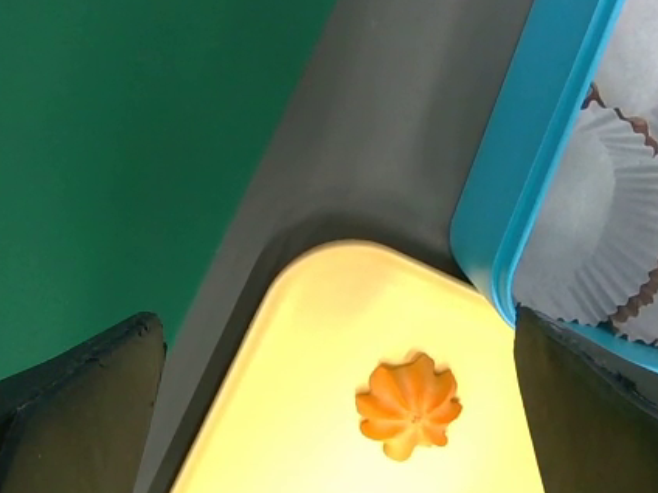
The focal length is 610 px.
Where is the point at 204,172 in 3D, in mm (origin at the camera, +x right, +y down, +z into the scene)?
(-41, -24, 201)

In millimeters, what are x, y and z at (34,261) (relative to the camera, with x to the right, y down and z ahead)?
(-100, 5, 206)

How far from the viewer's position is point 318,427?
0.251m

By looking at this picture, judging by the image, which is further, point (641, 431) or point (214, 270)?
point (214, 270)

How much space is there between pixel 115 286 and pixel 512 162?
139mm

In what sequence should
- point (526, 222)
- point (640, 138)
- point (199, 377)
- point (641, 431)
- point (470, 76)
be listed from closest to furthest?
point (641, 431), point (526, 222), point (640, 138), point (470, 76), point (199, 377)

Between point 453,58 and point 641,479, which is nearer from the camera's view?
point 641,479

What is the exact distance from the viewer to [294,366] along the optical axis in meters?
0.242

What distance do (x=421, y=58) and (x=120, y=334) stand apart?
143mm

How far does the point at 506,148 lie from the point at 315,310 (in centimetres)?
9.3

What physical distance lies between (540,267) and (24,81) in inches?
7.55

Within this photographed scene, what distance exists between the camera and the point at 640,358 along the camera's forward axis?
20.0 cm

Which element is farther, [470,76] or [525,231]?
[470,76]

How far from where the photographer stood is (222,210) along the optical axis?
205mm

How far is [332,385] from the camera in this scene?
0.246 m

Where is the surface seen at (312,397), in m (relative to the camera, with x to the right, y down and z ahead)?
(-0.007, 0.062, 0.247)

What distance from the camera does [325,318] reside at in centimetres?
23.6

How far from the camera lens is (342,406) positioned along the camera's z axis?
0.816 feet

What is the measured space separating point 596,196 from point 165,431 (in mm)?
194

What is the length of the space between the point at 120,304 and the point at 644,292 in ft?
0.605

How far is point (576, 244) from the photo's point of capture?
9.08 inches

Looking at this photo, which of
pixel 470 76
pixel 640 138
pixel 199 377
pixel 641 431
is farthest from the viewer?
pixel 199 377

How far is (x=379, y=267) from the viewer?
230mm
